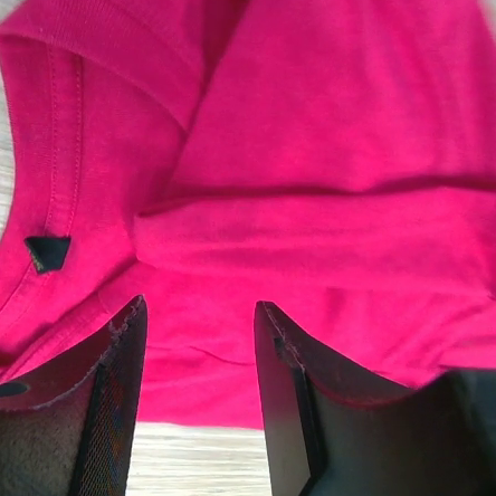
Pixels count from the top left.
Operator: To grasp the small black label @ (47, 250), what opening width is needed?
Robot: 1.4 cm
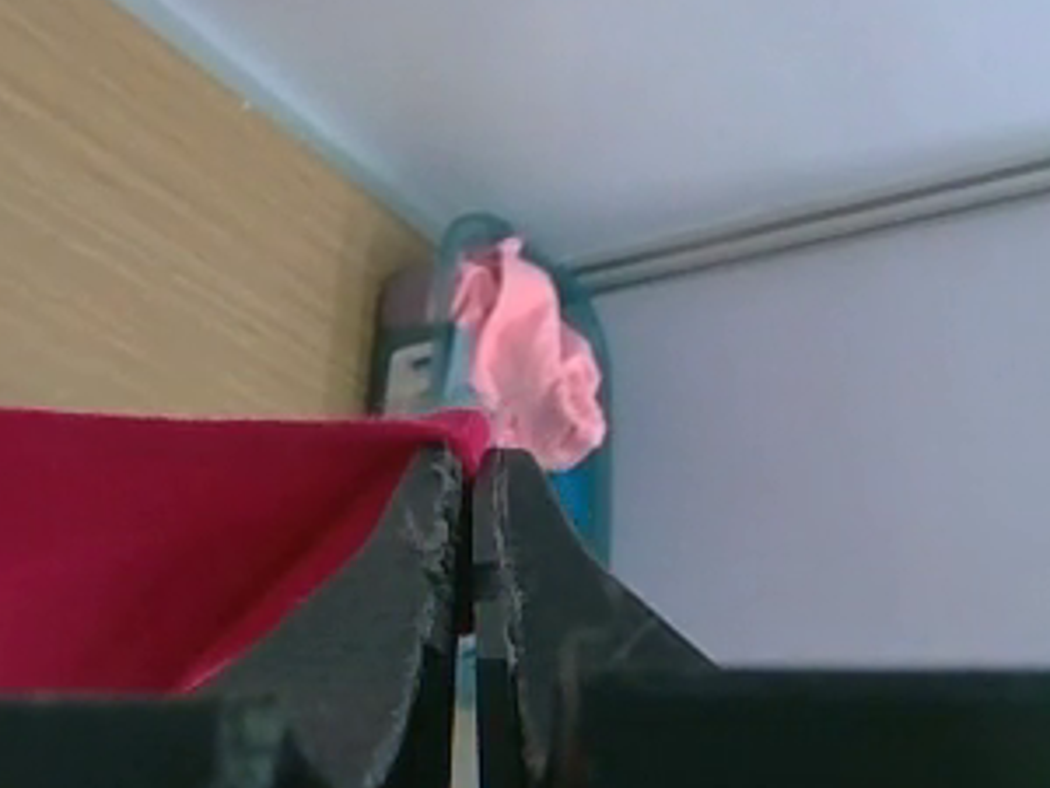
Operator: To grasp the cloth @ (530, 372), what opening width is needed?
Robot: 9.6 cm
